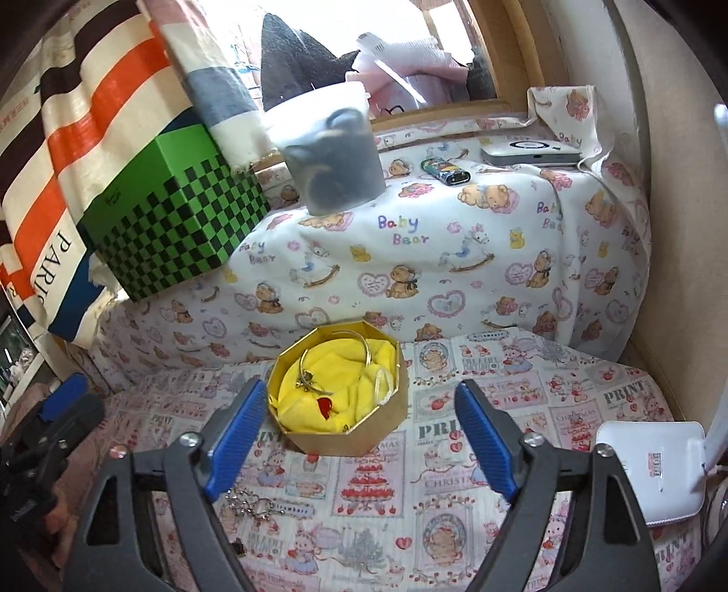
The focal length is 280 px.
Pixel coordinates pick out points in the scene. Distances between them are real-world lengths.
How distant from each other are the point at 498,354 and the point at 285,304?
0.211 metres

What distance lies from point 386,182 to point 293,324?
0.172m

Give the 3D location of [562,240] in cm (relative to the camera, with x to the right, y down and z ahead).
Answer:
(16.8, -5.7, 18.5)

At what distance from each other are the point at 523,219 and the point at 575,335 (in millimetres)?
175

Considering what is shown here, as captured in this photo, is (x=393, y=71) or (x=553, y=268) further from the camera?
(x=393, y=71)

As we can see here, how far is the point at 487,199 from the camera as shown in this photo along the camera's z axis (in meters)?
0.183

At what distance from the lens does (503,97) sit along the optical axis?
246 millimetres

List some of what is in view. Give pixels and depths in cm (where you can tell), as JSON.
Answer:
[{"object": "gold octagonal box", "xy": [346, 437], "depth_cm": 17.8}, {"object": "thin gold bangle", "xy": [336, 359]}, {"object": "translucent plastic tub", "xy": [332, 155], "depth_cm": 19.3}, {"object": "bear-print blanket", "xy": [455, 255], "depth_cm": 21.2}]

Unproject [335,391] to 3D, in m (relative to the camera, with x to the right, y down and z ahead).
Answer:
(-0.024, 0.074, 0.239)

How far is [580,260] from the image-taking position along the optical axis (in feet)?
0.599

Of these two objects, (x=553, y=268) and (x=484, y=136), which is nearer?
(x=553, y=268)

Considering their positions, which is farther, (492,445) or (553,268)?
(553,268)

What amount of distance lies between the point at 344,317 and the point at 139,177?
9.33 inches

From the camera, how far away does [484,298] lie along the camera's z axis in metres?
0.244

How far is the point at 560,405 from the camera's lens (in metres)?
0.178

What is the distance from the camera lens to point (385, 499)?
0.162m

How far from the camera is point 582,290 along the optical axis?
0.219 metres

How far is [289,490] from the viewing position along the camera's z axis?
0.184m
